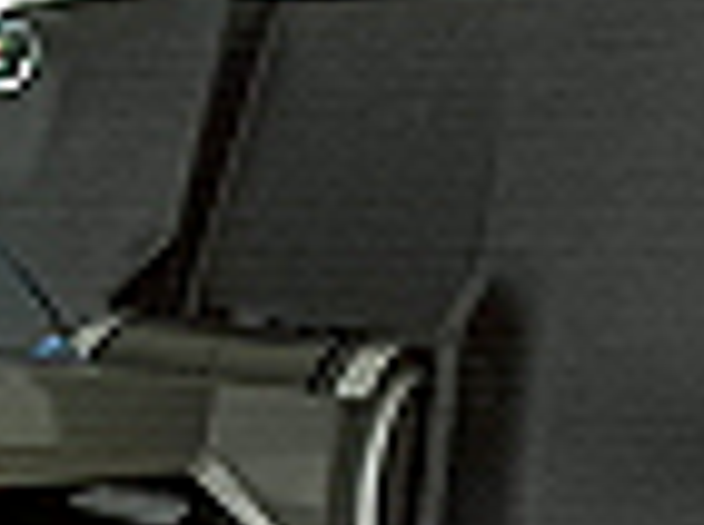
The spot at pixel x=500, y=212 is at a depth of 0.451 meters.
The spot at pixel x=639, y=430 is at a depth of 0.403 meters.
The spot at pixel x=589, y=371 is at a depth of 0.415 meters.
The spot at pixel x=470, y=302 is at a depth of 0.441 meters.
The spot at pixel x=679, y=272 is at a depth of 0.418 meters.
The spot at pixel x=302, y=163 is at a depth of 0.556 meters.
